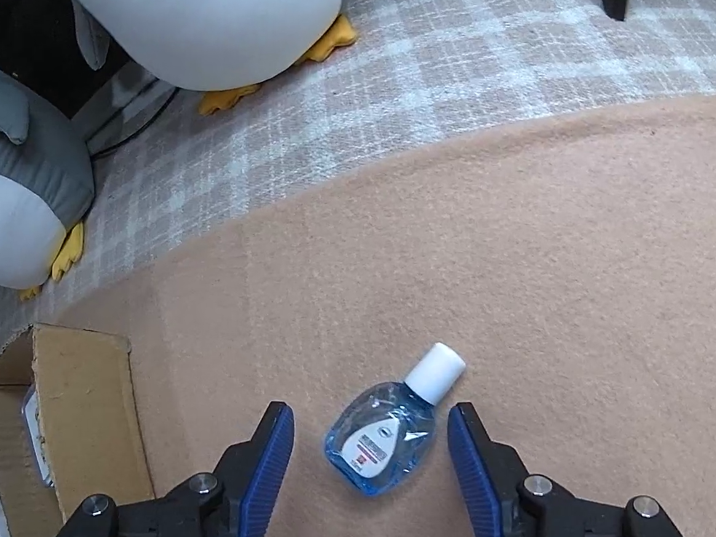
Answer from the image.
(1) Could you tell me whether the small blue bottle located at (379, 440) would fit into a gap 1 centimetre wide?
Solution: no
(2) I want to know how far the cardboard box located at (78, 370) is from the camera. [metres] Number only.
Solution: 0.150
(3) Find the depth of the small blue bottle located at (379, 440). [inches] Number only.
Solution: 4.6
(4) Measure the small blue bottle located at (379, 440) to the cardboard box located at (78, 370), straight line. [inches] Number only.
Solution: 6.1
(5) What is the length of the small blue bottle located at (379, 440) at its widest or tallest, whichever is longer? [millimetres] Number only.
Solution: 54
